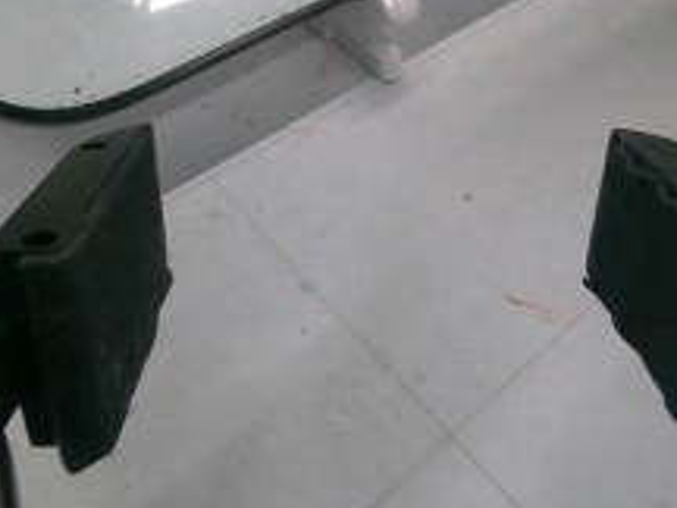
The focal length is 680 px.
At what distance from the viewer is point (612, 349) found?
0.564 ft

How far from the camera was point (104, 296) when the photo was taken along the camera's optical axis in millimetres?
83

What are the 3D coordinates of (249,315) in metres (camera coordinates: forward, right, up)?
(0.168, -0.022, -0.015)

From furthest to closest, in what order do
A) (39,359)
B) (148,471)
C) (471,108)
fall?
1. (471,108)
2. (148,471)
3. (39,359)

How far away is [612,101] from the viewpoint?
8.82 inches

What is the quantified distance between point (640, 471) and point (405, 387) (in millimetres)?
56

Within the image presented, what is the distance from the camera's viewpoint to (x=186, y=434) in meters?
0.150

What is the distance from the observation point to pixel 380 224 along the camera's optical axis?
187mm

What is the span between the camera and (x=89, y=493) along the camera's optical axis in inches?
5.56

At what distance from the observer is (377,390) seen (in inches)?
6.30

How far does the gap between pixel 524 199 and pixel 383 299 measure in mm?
55

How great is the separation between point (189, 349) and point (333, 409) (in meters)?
0.037

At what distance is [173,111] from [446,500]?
132 mm

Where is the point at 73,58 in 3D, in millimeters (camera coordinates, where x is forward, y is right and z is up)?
(156, -61, 45)

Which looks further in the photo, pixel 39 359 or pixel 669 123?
pixel 669 123

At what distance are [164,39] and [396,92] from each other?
0.079 metres

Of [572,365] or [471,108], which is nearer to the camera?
[572,365]

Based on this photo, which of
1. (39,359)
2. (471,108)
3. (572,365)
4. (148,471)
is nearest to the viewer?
(39,359)

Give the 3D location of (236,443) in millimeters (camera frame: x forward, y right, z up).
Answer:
(150, -22, -42)

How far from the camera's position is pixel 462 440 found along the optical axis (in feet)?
0.509

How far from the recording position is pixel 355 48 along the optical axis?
0.217 metres

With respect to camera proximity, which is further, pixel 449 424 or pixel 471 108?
pixel 471 108
